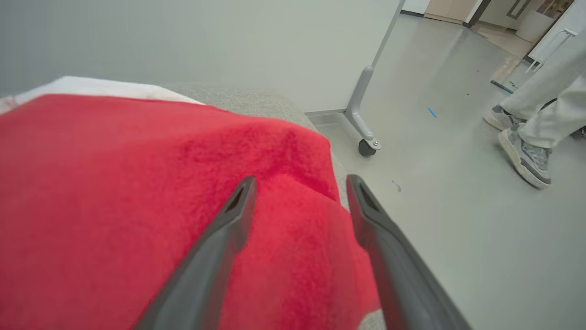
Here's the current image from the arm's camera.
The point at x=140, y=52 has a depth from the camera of 44.1cm.
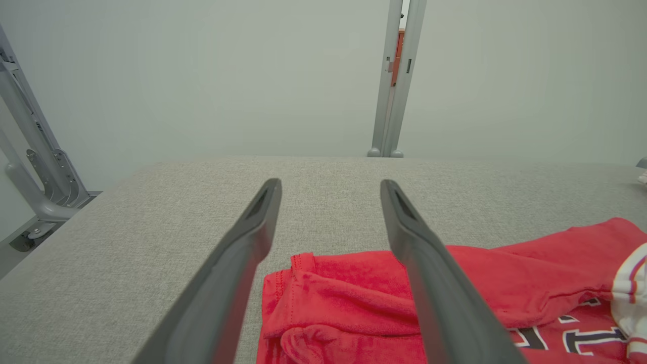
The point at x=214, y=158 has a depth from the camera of 43.3cm.
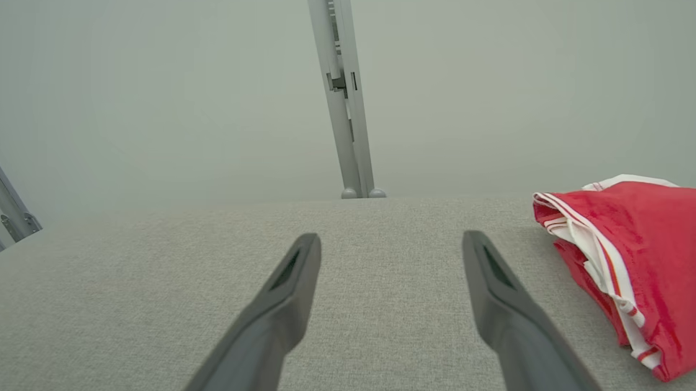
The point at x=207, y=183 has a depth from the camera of 94.1cm.
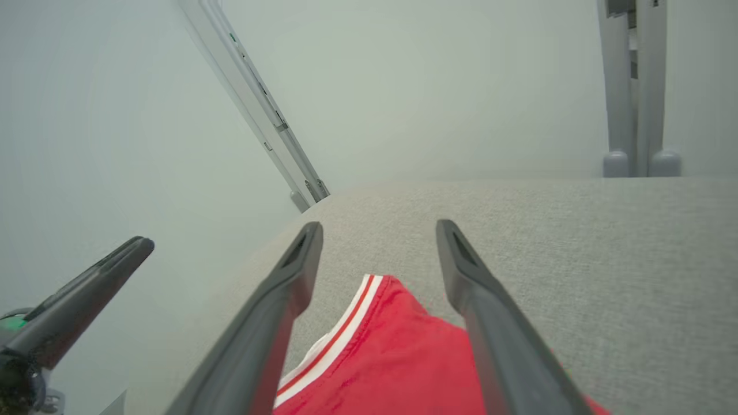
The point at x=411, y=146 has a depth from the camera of 80.1cm.
